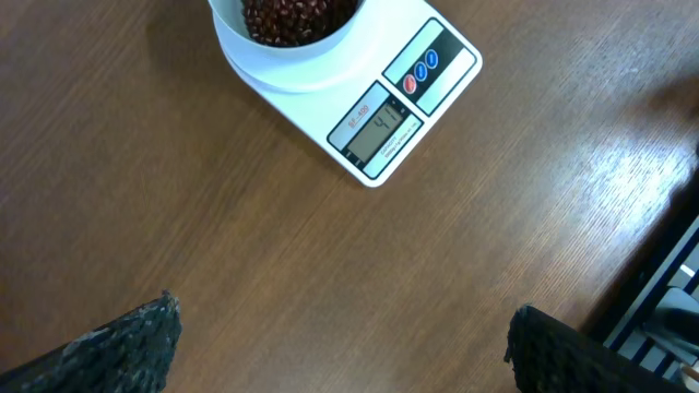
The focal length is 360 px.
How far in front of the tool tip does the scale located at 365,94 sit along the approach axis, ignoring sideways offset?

239 mm.

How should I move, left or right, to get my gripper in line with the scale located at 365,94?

Right.

